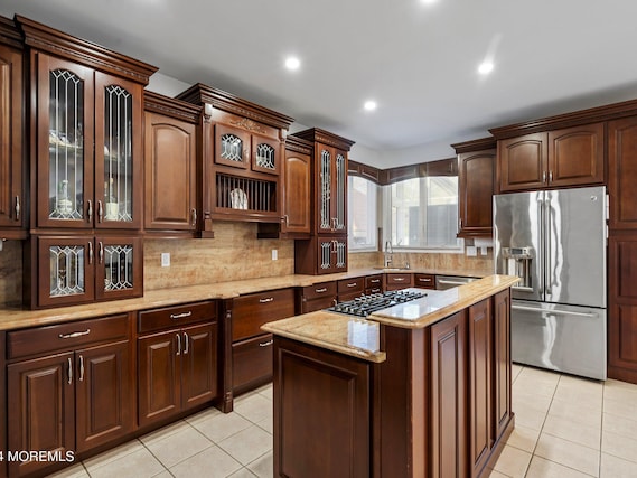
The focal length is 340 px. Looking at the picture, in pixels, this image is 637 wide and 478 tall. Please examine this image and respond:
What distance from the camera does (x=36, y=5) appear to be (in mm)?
2139

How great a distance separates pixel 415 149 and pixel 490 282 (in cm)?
353

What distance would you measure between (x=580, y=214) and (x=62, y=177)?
4411mm

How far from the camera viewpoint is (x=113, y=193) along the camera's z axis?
2441mm

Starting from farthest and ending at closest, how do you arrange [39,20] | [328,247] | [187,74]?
[328,247] → [187,74] → [39,20]

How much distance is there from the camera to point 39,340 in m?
1.94

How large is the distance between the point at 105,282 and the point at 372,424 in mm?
2043

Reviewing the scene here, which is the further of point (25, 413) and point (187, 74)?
point (187, 74)

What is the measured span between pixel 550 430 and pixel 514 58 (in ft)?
9.51

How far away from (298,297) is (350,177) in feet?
7.60

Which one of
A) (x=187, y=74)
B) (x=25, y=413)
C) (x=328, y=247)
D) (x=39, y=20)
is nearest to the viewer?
(x=25, y=413)

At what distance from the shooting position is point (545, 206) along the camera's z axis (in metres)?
3.51

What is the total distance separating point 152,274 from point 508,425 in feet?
10.1

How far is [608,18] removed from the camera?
7.34ft

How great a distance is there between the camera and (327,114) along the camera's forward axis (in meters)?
4.07

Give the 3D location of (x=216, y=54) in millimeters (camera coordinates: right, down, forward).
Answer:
(-818, -1486, 2714)

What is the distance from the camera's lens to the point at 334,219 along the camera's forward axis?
424cm

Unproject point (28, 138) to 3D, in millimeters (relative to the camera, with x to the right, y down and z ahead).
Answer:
(-1767, -615, 2068)

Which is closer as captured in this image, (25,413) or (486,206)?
(25,413)

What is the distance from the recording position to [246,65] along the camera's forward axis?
9.48ft

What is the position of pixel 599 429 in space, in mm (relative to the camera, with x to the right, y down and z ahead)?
(2084, 1410, 2476)

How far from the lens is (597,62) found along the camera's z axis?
2796 mm

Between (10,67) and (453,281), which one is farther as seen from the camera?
(453,281)
